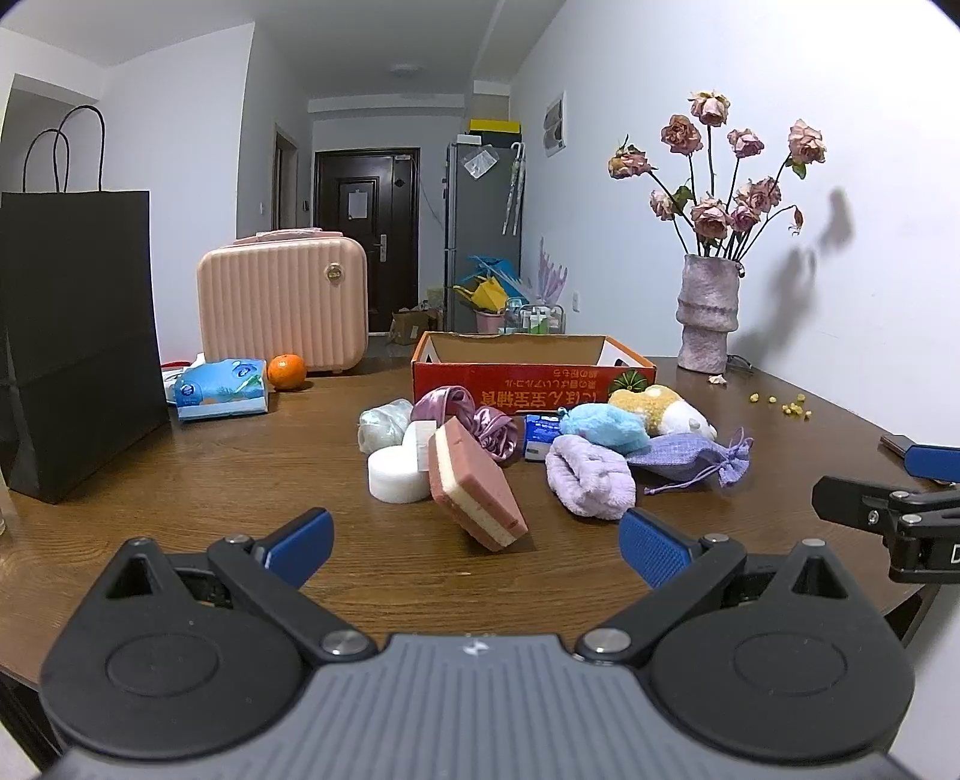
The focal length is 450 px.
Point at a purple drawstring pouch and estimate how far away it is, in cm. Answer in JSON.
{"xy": [684, 459], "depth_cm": 39.7}
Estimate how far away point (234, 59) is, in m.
2.026
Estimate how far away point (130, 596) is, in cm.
6.7
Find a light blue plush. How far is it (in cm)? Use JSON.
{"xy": [608, 426], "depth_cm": 40.2}
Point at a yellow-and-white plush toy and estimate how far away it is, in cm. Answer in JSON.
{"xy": [665, 413], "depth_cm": 50.4}
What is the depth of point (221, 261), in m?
0.650
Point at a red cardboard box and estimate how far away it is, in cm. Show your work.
Location: (518, 372)
Edge pixels: (412, 372), (655, 376)
Size in pixels = √((655 - 412)² + (376 - 372)²) = 243 px
Actual size ≈ 32.7 cm
Depth = focal length × actual size / size in pixels = 450 × 32.7 / 243 = 60.6 cm
